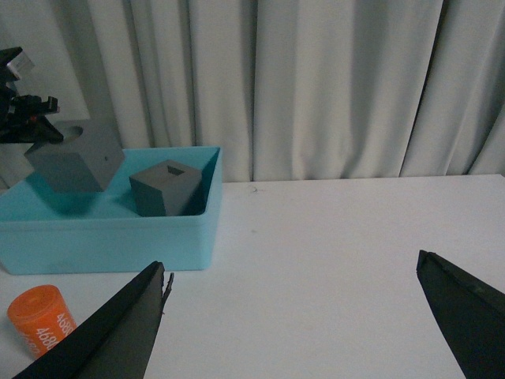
(1) whats the distance gripper tips -> the blue box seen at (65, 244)
(Unit: m)
Solution: 0.420 m
(2) How do I reposition the tool tip sideways and up or down so it's aimed at the orange cylinder? (Unit: m)
Solution: left: 0.218 m and down: 0.191 m
(3) Distance the end effector must still advance to draw even with the orange cylinder? (Unit: m)
Solution: 0.128 m
